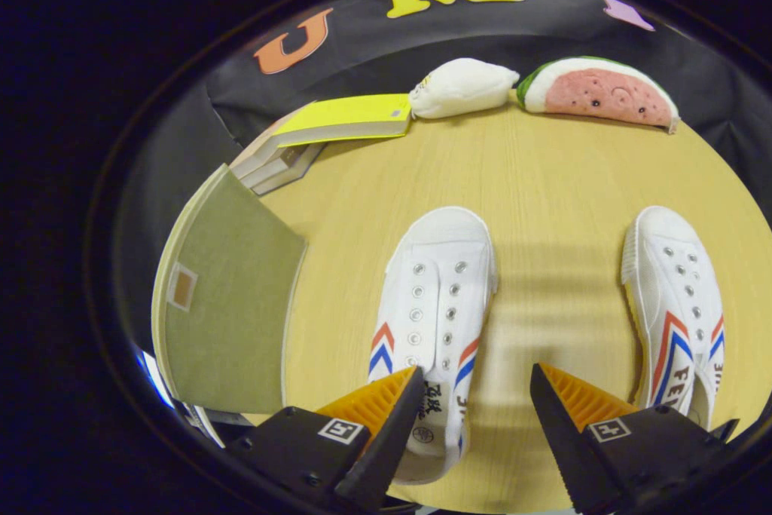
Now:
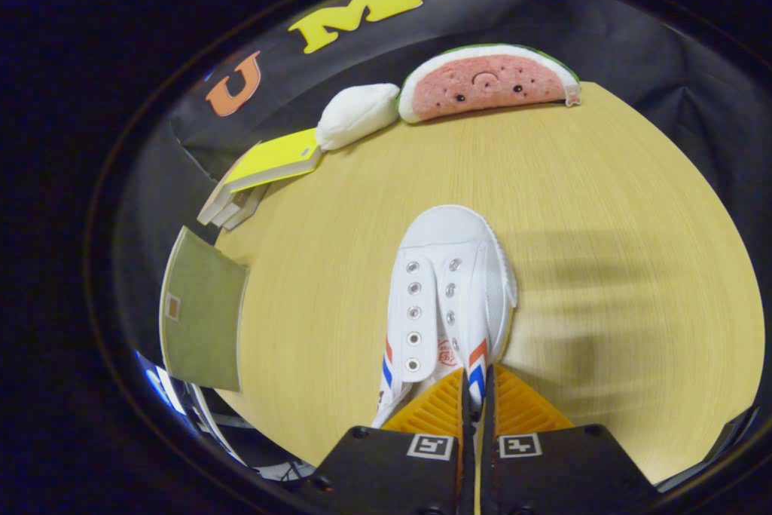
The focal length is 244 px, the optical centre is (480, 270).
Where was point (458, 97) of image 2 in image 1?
[594, 102]
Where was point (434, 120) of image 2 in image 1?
[555, 114]
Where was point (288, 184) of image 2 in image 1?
[363, 146]
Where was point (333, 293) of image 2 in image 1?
[521, 277]
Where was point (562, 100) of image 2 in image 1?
[665, 127]
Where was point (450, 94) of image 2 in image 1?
[589, 97]
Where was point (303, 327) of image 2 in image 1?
hidden
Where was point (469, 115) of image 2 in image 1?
[587, 119]
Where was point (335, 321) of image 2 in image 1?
[535, 312]
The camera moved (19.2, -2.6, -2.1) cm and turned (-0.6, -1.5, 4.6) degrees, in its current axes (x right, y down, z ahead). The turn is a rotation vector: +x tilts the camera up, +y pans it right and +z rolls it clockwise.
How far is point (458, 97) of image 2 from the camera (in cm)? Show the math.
In image 1: (594, 102)
Lens distortion: too large to triangulate
Depth by eye ≈ 26.8 cm
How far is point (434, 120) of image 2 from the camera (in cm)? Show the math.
In image 1: (555, 114)
Lens distortion: too large to triangulate
Depth by eye ≈ 33.3 cm
